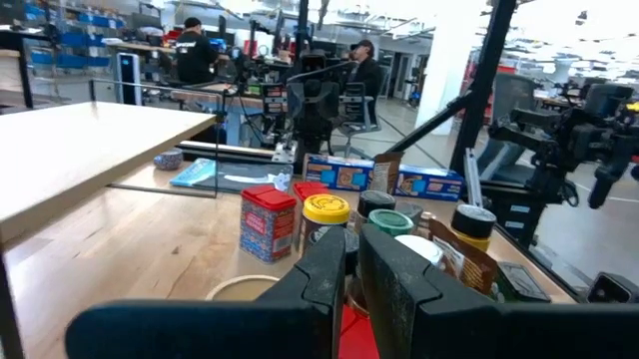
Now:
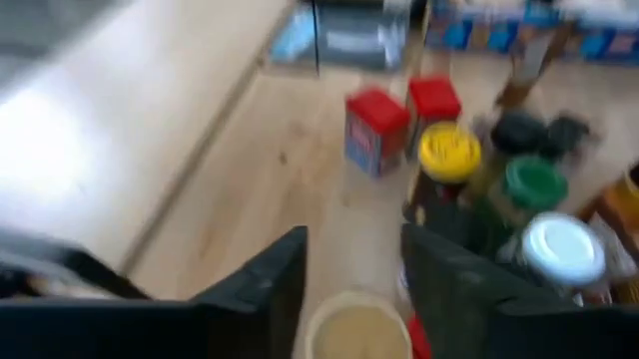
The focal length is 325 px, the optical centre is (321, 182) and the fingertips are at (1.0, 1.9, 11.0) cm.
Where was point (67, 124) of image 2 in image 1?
out of view
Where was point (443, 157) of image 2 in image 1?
[322, 207]
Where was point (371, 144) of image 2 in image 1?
[264, 224]
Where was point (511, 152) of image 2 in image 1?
[371, 209]
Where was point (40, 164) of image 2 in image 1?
out of view
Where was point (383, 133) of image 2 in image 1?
[275, 211]
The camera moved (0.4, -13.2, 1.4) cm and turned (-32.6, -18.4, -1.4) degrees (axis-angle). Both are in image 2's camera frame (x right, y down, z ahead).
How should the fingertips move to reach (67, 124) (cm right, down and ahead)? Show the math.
Same point in image 1: out of view, so can't triangulate
Depth ≈ 24.6 cm
Right of the camera ≈ -19.6 cm
Down from the camera ≈ -4.5 cm
Offset = (right, down, depth) - fingertips = (-19.6, -4.5, 24.6) - (1.0, 1.9, 11.0) = (-20.6, -6.4, 13.6) cm
If I closed now, would that point be between the fingertips? no
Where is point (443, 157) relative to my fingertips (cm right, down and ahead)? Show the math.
Same point in image 1: (322, 207)
Lens distortion: small
Without the rotation = (322, 207) rotated by (32.6, 18.4, 1.4) degrees = (443, 3)
Disparity in y = 3 - 157 = -154 px
Pixels from centre = 3 - 182 = -179 px
Depth = (focal length · move down - pixels from centre · move ahead) / disparity = (325 · (-13.2) - (-179) · 1.4) / (-154) = (-4290 - (-250.6)) / (-154) = -4039.4 / (-154) = 26.2 cm
Right of the camera = (x - centre x) · depth / focal length = (443 - 321) · 26.2 / 325 = 9.8 cm
Down from the camera = (y - centre y) · depth / focal length = (157 - 182) · 26.2 / 325 = -2.0 cm
Offset = (right, down, depth) - fingertips = (9.8, -2.0, 26.2) - (1.0, 1.9, 11.0) = (8.8, -3.9, 15.2) cm
If I closed now, would that point be between the fingertips? no
